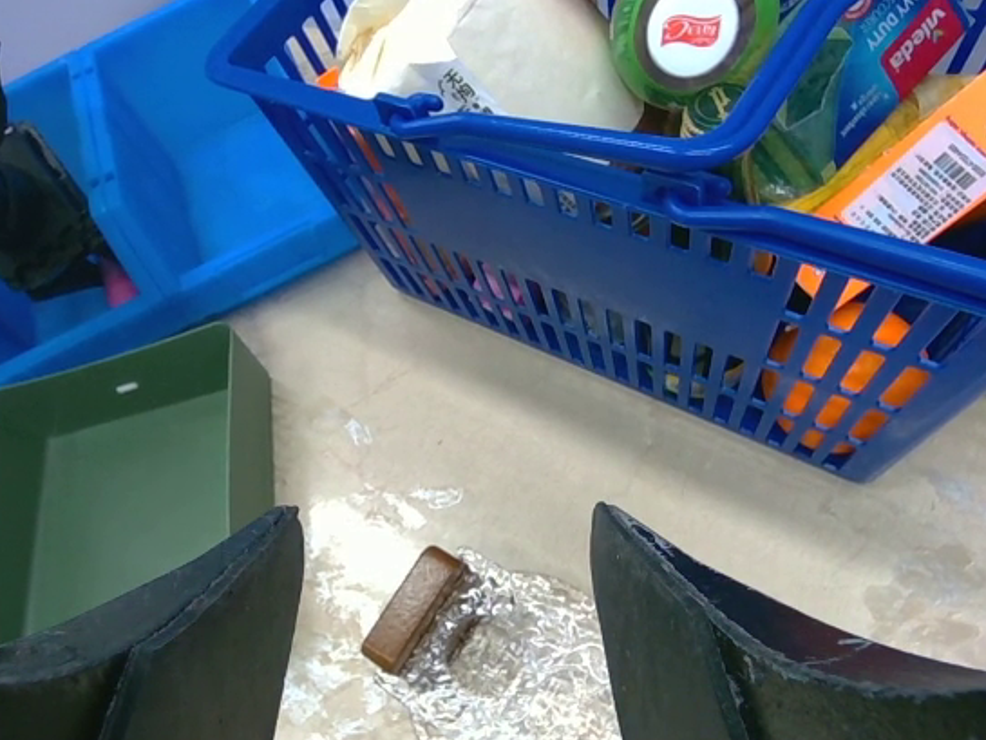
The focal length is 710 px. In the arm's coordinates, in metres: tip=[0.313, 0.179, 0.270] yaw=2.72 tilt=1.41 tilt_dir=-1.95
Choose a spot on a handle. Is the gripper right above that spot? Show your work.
Handle: pixel (581, 138)
Going straight down, the gripper lands at: (568, 711)
Error right in the picture ≈ 0.039 m
Error up in the picture ≈ 0.145 m
Picture right, in the arm's axes = (cos(yaw), sin(yaw)) = (cos(2.72), sin(2.72)) = (-0.912, 0.409)
Picture up, in the arm's axes = (-sin(yaw), cos(yaw)) = (-0.409, -0.912)
Move = error right × picture right + error up × picture up = 0.039 × (-0.912, 0.409) + 0.145 × (-0.409, -0.912) = (-0.095, -0.116) m
New position = tip + move = (0.313, 0.179) + (-0.095, -0.116) = (0.218, 0.063) m
Length of the move = √((-0.095)² + (-0.116)²) = 0.150 m
Lined up (within 0.02 m)? 0.150 ≥ 0.02, so no
